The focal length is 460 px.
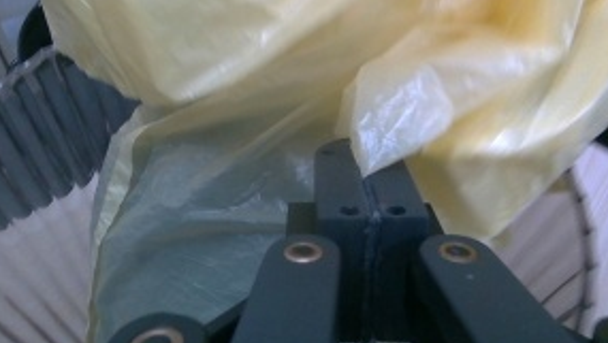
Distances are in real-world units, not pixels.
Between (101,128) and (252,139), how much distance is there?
10.2cm

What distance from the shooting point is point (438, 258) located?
0.233 ft

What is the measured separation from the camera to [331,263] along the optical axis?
0.224 feet

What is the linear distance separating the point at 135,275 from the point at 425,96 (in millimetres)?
95

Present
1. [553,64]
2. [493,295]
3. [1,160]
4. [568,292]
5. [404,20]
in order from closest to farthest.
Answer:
[493,295]
[553,64]
[404,20]
[568,292]
[1,160]

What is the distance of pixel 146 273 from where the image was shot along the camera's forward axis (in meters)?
0.13

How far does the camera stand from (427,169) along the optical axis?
0.11 metres

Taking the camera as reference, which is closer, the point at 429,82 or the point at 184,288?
the point at 429,82

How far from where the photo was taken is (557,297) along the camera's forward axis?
0.453 feet

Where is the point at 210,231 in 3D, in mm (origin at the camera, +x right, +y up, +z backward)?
(-27, -17, -133)

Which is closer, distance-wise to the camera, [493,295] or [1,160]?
[493,295]

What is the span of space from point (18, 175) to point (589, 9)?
0.18m

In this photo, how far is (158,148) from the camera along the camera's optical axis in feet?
0.43

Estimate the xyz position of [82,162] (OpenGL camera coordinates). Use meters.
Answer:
(-0.094, 0.004, -0.197)

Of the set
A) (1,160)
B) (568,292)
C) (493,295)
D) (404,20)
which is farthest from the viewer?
(1,160)

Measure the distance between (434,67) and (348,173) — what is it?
0.03 m

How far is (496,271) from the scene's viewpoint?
0.07 m

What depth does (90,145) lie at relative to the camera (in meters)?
0.20

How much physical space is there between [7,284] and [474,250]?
0.15m

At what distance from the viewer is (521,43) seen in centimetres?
9.2

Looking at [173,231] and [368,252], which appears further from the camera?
[173,231]

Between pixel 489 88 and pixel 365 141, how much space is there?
1.07 inches

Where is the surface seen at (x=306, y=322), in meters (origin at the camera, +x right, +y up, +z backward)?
(0.000, -0.018, -0.057)
